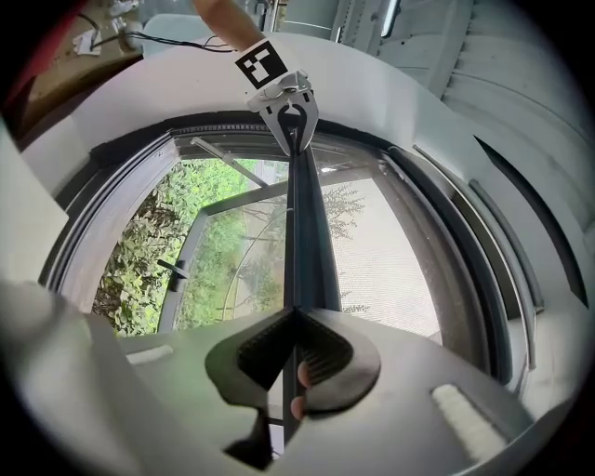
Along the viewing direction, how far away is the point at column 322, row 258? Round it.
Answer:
about 5 inches
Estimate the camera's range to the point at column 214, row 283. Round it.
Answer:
about 16 inches
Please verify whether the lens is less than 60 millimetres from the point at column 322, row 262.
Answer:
no
